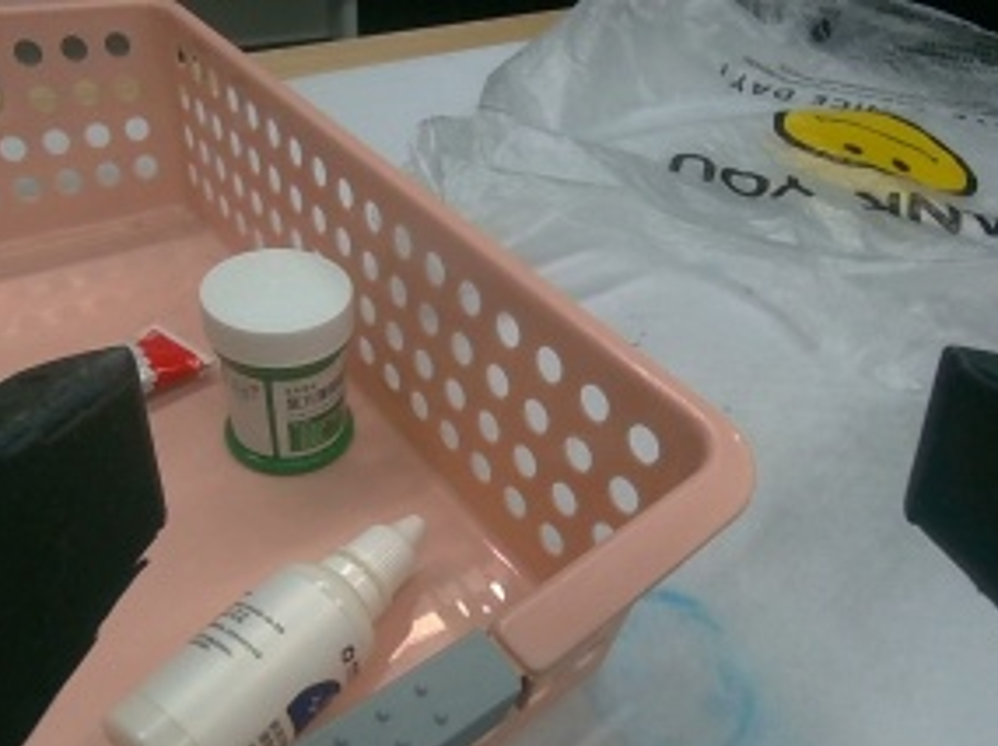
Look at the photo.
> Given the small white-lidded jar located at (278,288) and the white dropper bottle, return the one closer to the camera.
The white dropper bottle is closest.
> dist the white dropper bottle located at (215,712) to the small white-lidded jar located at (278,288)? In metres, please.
The distance is about 0.109 metres.
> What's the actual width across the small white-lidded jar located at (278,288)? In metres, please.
Approximately 0.031 metres.
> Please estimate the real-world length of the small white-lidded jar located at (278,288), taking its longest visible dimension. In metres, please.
close to 0.064 metres
